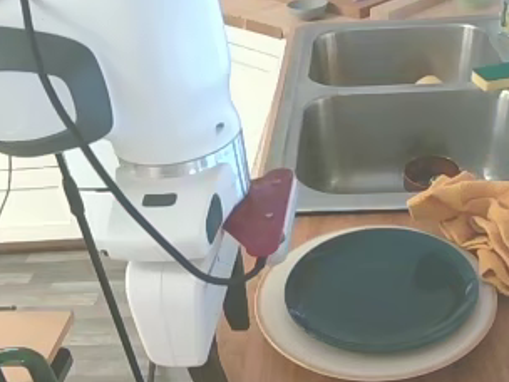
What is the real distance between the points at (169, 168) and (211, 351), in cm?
14.4
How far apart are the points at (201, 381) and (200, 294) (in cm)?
12.5
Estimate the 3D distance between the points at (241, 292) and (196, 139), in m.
0.201
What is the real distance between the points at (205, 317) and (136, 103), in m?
0.146
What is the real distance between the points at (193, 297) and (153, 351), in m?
0.052
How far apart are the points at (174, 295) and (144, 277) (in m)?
0.022
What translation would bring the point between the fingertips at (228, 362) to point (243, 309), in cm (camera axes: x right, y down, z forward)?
1.2, -4.3, 1.9
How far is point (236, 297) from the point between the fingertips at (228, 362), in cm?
5.6
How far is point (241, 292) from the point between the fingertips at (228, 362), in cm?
6.1
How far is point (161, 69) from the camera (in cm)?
37.3
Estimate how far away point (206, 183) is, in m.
0.408
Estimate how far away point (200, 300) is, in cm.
40.2
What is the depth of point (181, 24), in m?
0.366
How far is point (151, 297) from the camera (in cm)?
39.8
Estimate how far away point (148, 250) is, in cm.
38.8
